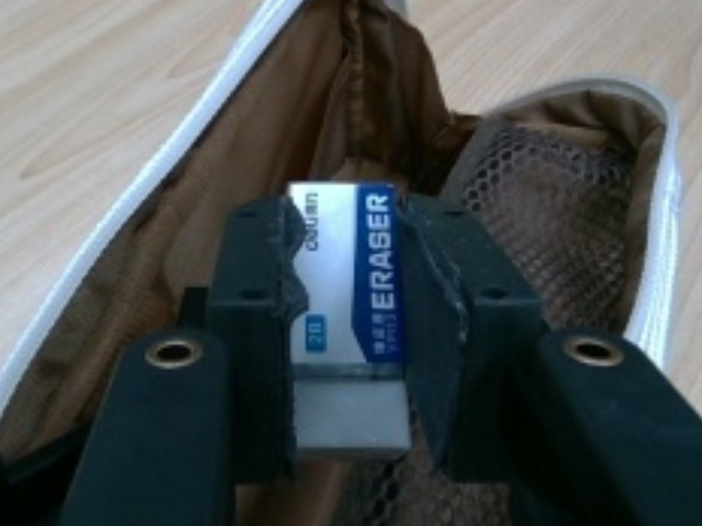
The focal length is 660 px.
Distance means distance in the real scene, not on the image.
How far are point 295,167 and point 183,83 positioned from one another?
0.412 ft

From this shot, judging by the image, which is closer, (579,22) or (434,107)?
(434,107)

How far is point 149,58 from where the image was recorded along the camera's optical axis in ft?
0.926

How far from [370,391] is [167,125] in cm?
20.1

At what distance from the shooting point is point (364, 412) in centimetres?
9.1

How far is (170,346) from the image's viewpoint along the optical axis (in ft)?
0.242

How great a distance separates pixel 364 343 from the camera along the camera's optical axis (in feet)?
0.310

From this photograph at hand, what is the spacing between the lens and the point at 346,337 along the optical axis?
94mm

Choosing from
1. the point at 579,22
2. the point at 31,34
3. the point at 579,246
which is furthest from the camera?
the point at 579,22

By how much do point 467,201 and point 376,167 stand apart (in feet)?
0.215

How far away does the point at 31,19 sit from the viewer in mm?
287

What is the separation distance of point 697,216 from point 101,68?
9.98 inches

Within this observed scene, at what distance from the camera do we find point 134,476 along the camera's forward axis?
56 mm

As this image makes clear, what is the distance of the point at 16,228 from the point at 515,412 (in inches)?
8.08

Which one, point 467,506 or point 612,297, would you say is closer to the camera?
point 467,506

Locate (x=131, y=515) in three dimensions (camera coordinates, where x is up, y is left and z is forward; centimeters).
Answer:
(-2.0, 1.8, 5.2)

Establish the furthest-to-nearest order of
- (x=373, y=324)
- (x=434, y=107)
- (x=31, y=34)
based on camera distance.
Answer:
(x=31, y=34)
(x=434, y=107)
(x=373, y=324)

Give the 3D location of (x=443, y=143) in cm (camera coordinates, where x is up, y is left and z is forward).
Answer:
(4.0, -3.1, 22.5)

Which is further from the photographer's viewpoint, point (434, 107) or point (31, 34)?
point (31, 34)

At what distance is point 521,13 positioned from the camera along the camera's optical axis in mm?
334

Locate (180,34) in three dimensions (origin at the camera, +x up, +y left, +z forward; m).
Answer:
(0.104, 0.078, 0.294)

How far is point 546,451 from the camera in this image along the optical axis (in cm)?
7.1
